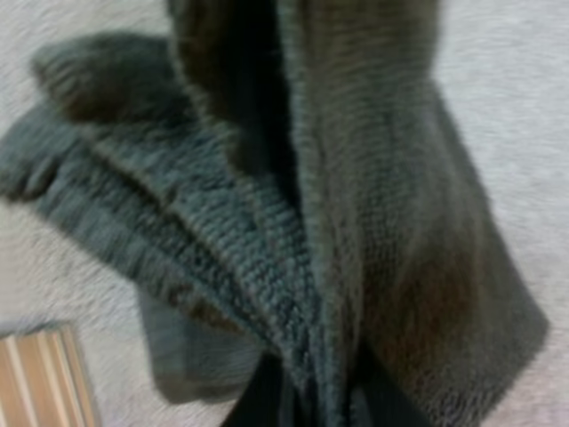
Prompt: depth of the spot at pixel 455,13
(a) 5.6 centimeters (b) 11.7 centimeters (c) 24.4 centimeters
Response: c

Prompt: The spot at pixel 459,148 and the spot at pixel 21,351: which is further from the camera?
(a) the spot at pixel 21,351 (b) the spot at pixel 459,148
Response: a

Prompt: camera to the spot at pixel 545,195 distance pls
(a) 40.2 centimeters (b) 25.2 centimeters
Response: b

Prompt: How far does the camera sit from the spot at pixel 509,25?
(a) 24.2 centimeters (b) 34.4 centimeters (c) 17.1 centimeters
Response: a

Prompt: What depth would a depth sensor at the camera report for the spot at pixel 450,48?
(a) 24.6 centimeters (b) 11.5 centimeters (c) 5.4 centimeters (d) 2.5 centimeters
Response: a

Prompt: Less than 30 centimeters from the camera: is that where the spot at pixel 460,126 is?
(a) No (b) Yes
Response: b

